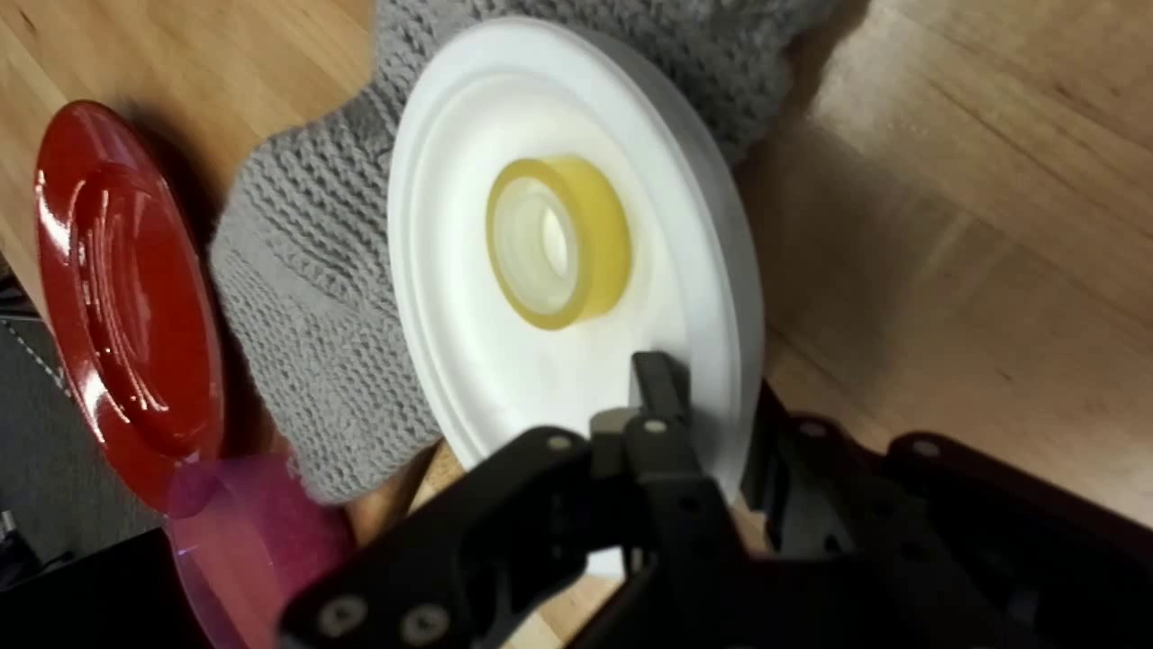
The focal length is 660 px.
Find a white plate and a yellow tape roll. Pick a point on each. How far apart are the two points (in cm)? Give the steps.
White plate: at (534, 91), depth ≈ 15.6 cm
Yellow tape roll: at (558, 226), depth ≈ 16.9 cm
Offset in the image plane ≈ 3.0 cm
Depth offset = 16.9 − 15.6 = 1.3 cm
Distance = √(offset in the image plane² + depth offset²) = √(3.0² + 1.3²) = 3.3 cm
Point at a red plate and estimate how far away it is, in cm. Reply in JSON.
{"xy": [122, 269], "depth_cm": 44.4}
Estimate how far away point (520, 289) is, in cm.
17.9
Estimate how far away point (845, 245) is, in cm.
16.9
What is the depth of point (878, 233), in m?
0.164
